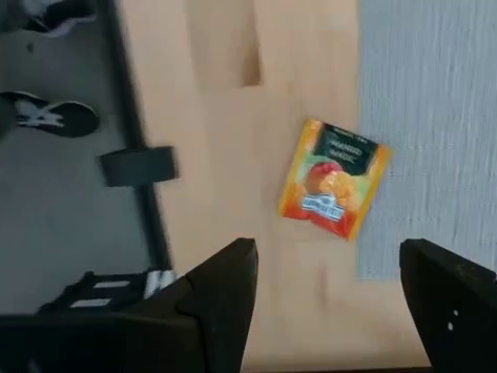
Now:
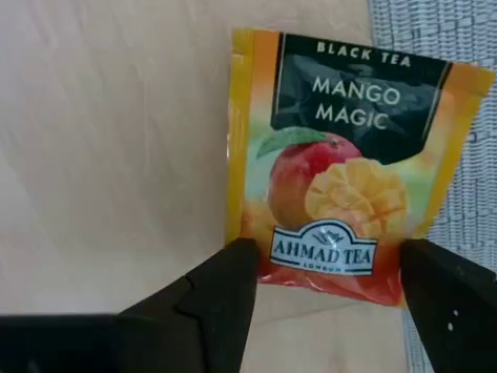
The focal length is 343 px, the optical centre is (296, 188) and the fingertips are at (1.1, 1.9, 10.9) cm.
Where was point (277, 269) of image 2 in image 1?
[303, 211]
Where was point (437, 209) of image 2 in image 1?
[368, 198]
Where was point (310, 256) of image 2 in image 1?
[317, 207]
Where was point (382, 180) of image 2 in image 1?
[349, 181]
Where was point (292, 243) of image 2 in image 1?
[311, 200]
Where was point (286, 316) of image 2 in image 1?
[302, 240]
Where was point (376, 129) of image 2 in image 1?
[351, 162]
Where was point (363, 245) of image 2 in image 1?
[338, 208]
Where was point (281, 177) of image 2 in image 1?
[312, 173]
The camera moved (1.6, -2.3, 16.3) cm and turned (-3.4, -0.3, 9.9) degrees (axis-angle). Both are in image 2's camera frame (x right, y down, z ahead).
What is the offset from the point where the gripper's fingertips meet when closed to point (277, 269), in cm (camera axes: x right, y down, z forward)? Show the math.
In image 1: (303, 211)
Lens distortion: small
With the camera's turn undone = (303, 211) rotated by (3.4, 0.3, -9.9) degrees = (307, 189)
Parallax in y = 189 - 269 = -80 px
Pixels from centre = 189 - 188 = 1 px
Depth = (focal length * move down - pixels from centre * move ahead) / parallax = (343 * (-2.3) - 1 * 16.3) / (-80) = (-788.9 - 16.3) / (-80) = -805.2 / (-80) = 10.1 cm
Right of the camera = (x - centre x) * depth / focal length = (277 - 296) * 10.1 / 343 = -0.6 cm
Down from the camera = (y - centre y) * depth / focal length = (269 - 188) * 10.1 / 343 = 2.4 cm
From the fingertips = (right, down, depth) - fingertips = (-0.6, 2.4, 10.1) - (1.1, 1.9, 10.9) = (-1.7, 0.5, -0.8) cm
Would the fingertips close on that exact spot? yes
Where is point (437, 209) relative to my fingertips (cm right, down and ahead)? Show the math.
In image 1: (368, 198)
Lens distortion: small
With the camera's turn undone = (368, 198) rotated by (3.4, 0.3, -9.9) degrees = (369, 165)
Parallax in x = 369 - 437 = -68 px
Pixels from centre = 369 - 296 = 73 px
Depth = (focal length * move right - pixels from centre * move ahead) / parallax = (343 * 1.6 - 73 * 16.3) / (-68) = (548.8 - 1189.9) / (-68) = -641.1 / (-68) = 9.4 cm
Right of the camera = (x - centre x) * depth / focal length = (437 - 296) * 9.4 / 343 = 3.9 cm
Down from the camera = (y - centre y) * depth / focal length = (209 - 188) * 9.4 / 343 = 0.6 cm
From the fingertips = (right, down, depth) - fingertips = (3.9, 0.6, 9.4) - (1.1, 1.9, 10.9) = (2.8, -1.3, -1.5) cm
Would the fingertips close on that exact spot? maybe
